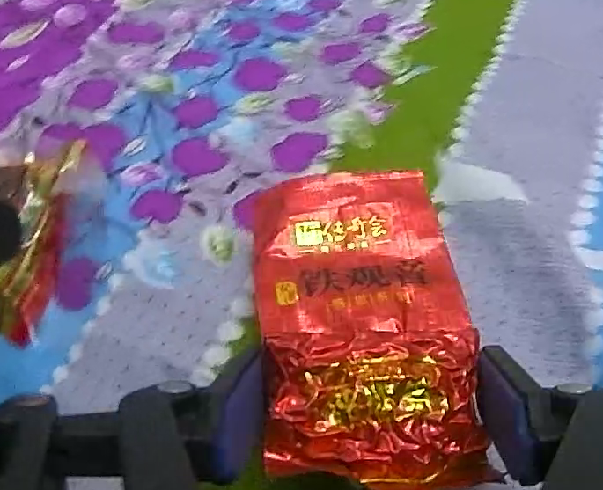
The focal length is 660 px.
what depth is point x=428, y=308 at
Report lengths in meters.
0.146 meters

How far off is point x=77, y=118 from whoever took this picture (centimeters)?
25.9 centimeters

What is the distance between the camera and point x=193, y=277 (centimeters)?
20.6 centimeters

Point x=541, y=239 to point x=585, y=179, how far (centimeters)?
5.1 centimeters

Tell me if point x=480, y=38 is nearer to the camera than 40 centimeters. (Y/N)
Y

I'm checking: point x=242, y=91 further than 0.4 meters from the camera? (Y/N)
N

